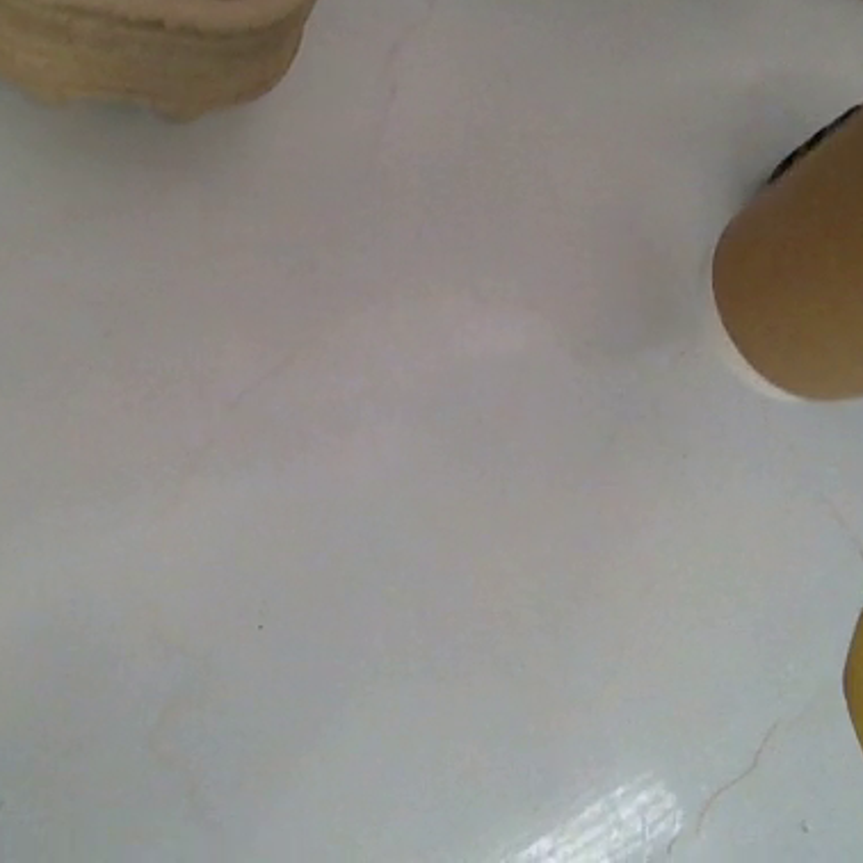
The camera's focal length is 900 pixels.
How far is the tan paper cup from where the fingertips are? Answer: 17.2 cm
